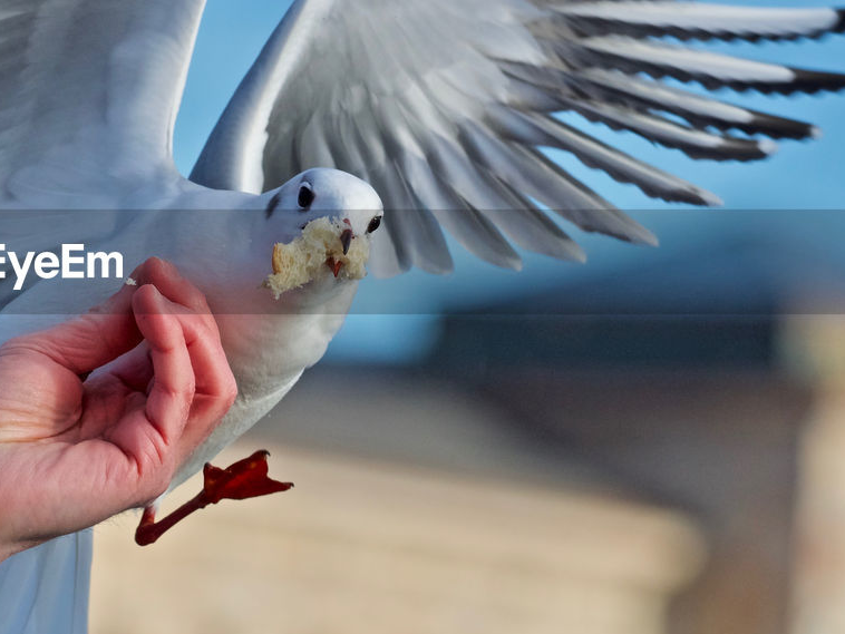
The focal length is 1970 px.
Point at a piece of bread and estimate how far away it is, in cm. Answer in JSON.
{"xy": [316, 256], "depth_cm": 73.9}
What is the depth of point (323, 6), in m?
0.90
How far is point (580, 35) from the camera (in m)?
0.91
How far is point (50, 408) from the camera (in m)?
0.62
